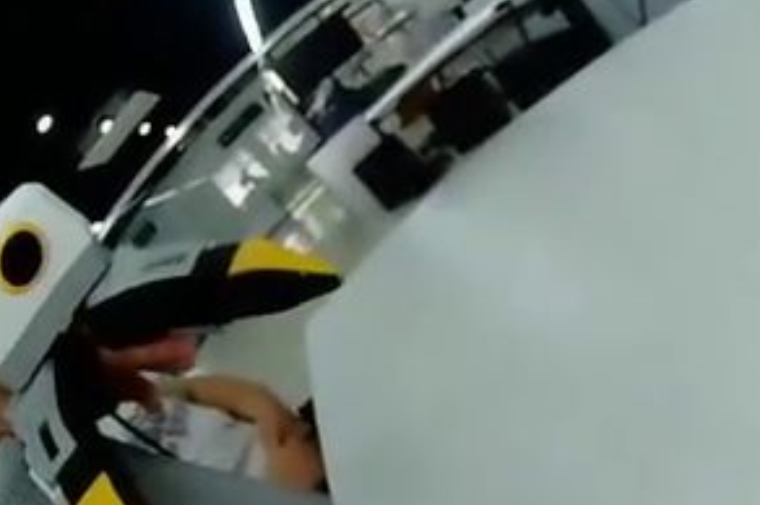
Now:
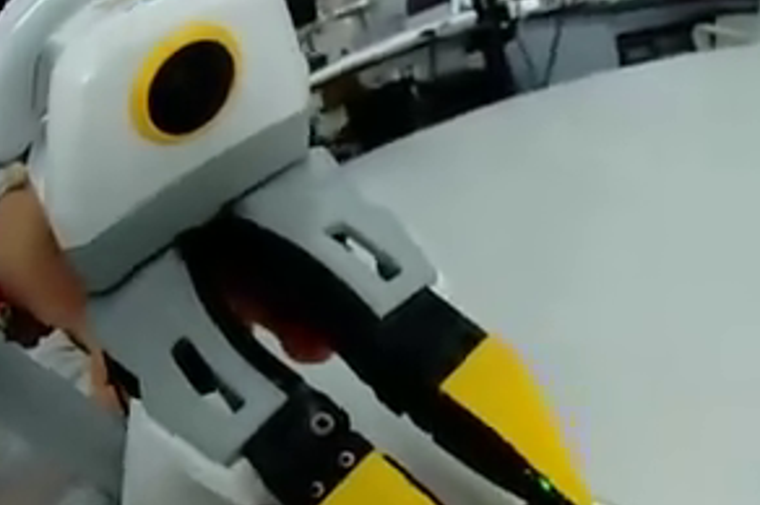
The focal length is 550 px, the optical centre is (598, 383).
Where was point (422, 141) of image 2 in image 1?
[545, 113]
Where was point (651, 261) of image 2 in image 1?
out of view
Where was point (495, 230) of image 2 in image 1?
[696, 178]
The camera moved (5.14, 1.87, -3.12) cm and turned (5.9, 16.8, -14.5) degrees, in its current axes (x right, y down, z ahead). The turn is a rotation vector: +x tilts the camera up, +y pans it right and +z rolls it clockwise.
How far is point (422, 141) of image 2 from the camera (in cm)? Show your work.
Match in image 1: (545, 113)
Lens distortion: too large to triangulate
Depth: about 50.5 cm
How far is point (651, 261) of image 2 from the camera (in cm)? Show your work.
Match in image 1: out of view, so can't triangulate
Depth: about 25.5 cm
